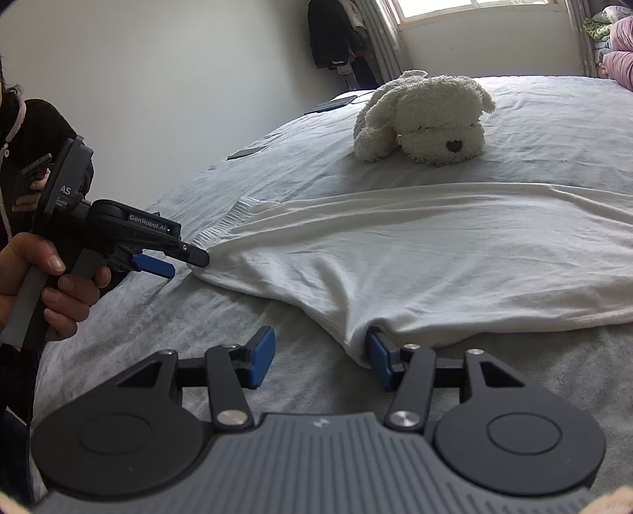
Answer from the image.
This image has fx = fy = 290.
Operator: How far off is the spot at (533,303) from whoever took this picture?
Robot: approx. 12.8 cm
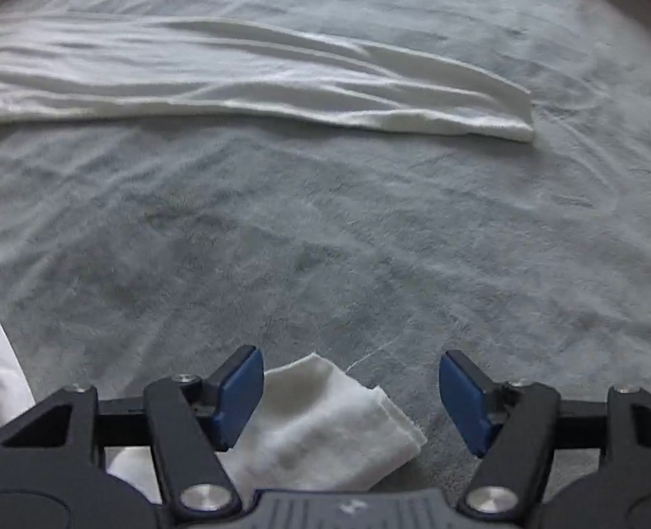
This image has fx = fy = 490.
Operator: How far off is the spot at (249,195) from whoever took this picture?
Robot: approx. 22.9 cm
